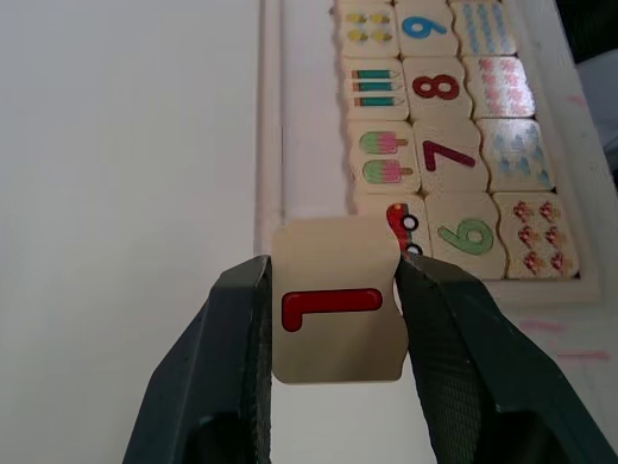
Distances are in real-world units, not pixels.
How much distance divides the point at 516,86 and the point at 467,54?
2.7 cm

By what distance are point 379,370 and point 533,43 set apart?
203mm

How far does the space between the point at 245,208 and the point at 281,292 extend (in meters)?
0.10

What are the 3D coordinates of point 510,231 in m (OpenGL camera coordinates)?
(0.080, 0.000, -0.189)

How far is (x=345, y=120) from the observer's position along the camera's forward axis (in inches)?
8.21

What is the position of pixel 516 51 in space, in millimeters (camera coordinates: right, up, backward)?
(101, 87, -227)

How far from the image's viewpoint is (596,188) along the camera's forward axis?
20.2 cm

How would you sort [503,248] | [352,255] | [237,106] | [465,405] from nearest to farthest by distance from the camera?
[465,405] < [352,255] < [503,248] < [237,106]

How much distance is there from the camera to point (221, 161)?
203 millimetres

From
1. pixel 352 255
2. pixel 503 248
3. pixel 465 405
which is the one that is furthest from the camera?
pixel 503 248

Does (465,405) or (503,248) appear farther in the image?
(503,248)

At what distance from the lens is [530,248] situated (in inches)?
7.35

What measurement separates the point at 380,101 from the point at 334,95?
0.02 meters

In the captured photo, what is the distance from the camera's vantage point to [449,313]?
73mm

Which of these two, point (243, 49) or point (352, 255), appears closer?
point (352, 255)

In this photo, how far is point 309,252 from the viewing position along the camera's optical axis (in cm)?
10.0

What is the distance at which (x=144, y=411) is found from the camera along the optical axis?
6.1 cm

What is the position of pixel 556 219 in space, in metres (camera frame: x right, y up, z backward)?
(0.100, 0.005, -0.192)

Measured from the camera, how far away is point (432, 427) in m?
0.08

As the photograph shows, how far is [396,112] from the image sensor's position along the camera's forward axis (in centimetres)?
20.9

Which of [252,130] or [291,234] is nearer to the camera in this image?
[291,234]

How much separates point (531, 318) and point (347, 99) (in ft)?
0.39
